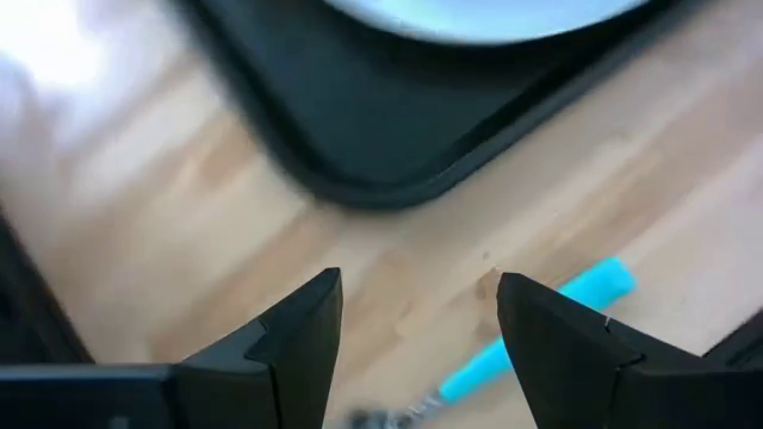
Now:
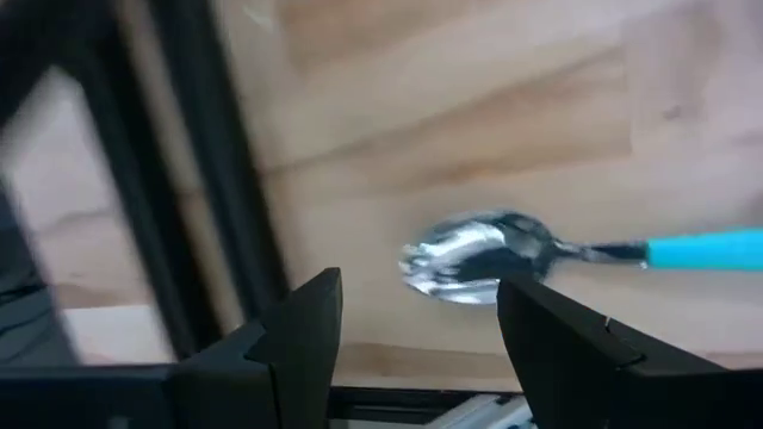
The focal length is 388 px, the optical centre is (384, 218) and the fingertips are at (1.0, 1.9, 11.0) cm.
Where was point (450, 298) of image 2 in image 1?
out of view
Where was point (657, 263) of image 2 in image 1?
[449, 399]
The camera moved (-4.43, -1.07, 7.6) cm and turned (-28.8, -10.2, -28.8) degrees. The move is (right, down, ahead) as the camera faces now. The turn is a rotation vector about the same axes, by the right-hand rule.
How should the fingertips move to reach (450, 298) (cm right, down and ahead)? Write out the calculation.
In image 1: out of view, so can't triangulate
Depth by eye ≈ 16.1 cm
Right of the camera = (x - centre x) * depth / focal length = (450 - 384) * 16.1 / 388 = 2.7 cm
Down from the camera = (y - centre y) * depth / focal length = (298 - 218) * 16.1 / 388 = 3.3 cm
Offset = (right, down, depth) - fingertips = (2.7, 3.3, 16.1) - (1.0, 1.9, 11.0) = (1.7, 1.4, 5.1) cm
Would closing now pinch that exact spot? no
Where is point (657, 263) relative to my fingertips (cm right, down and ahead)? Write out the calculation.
In image 1: (449, 399)
Lens distortion: small
Without the rotation = (449, 399) rotated by (28.8, 10.2, 28.8) degrees = (467, 226)
Disparity in x = 467 - 657 = -190 px
Pixels from centre = 467 - 384 = 83 px
Depth = (focal length * move right - pixels from centre * move ahead) / disparity = (388 * (-4.43) - 83 * 7.6) / (-190) = (-1718.84 - 630.8) / (-190) = -2349.64 / (-190) = 12.4 cm
Right of the camera = (x - centre x) * depth / focal length = (657 - 384) * 12.4 / 388 = 8.7 cm
Down from the camera = (y - centre y) * depth / focal length = (263 - 218) * 12.4 / 388 = 1.4 cm
Offset = (right, down, depth) - fingertips = (8.7, 1.4, 12.4) - (1.0, 1.9, 11.0) = (7.7, -0.5, 1.4) cm
Would closing now pinch that exact spot? no
